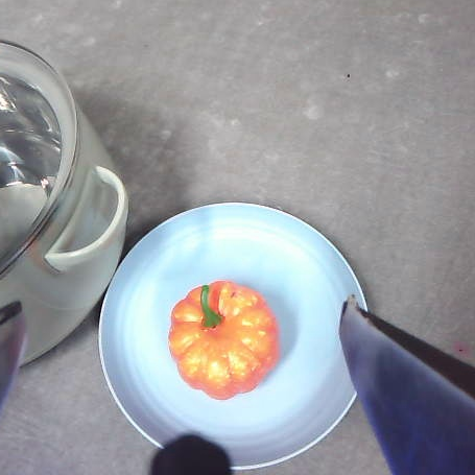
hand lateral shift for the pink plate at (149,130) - Not in this picture.
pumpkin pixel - (222,337)
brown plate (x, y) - Brown plate not found.
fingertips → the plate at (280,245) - 0.268m.
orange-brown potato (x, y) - Can't see any orange-brown potato.
